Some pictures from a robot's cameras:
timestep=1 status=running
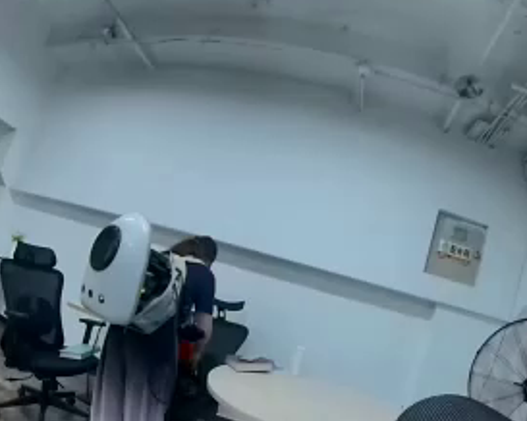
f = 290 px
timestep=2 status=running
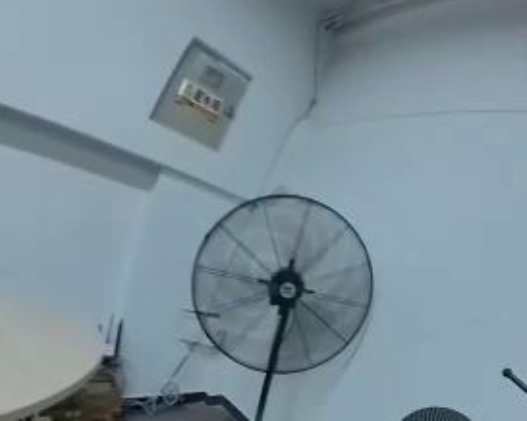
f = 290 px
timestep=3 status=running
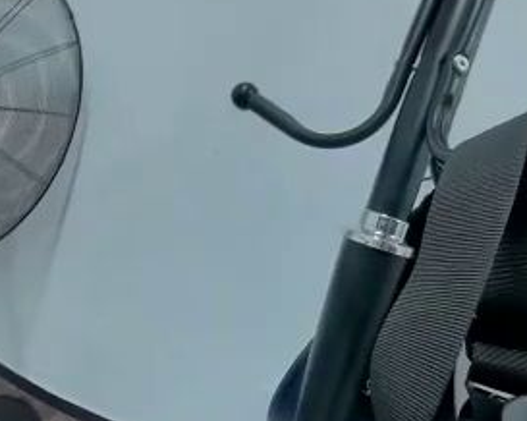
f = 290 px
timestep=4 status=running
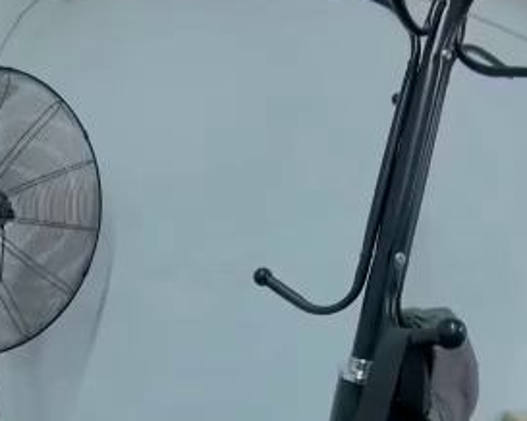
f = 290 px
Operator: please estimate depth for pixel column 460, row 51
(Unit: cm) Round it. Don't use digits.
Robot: thirty-one centimetres
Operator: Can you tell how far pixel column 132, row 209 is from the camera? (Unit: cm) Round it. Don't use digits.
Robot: one hundred ten centimetres
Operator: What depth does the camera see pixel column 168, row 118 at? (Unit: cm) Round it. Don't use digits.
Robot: one hundred fifteen centimetres
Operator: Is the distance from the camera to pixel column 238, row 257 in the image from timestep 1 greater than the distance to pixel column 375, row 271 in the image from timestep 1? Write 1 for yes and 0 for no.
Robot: 1
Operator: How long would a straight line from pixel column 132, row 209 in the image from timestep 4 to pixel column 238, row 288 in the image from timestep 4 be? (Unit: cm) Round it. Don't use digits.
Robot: forty-eight centimetres
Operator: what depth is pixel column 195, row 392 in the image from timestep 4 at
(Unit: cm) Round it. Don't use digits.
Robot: eighty-nine centimetres
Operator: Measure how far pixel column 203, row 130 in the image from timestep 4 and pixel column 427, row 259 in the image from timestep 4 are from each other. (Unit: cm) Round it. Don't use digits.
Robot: eighty-five centimetres
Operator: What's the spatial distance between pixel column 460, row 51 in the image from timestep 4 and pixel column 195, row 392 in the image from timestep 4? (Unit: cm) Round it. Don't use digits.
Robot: one hundred nine centimetres
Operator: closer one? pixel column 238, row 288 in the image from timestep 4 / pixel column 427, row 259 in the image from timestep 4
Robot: pixel column 427, row 259 in the image from timestep 4
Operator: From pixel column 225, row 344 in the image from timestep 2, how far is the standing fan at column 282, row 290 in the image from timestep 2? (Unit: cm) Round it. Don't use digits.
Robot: forty-one centimetres
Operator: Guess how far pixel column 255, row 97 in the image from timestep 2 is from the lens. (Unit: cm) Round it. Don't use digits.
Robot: two hundred forty-two centimetres
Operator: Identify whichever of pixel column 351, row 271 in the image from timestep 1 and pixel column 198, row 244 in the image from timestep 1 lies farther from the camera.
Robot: pixel column 351, row 271 in the image from timestep 1
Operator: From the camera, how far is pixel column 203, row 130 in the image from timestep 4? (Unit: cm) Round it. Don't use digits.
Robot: one hundred nine centimetres
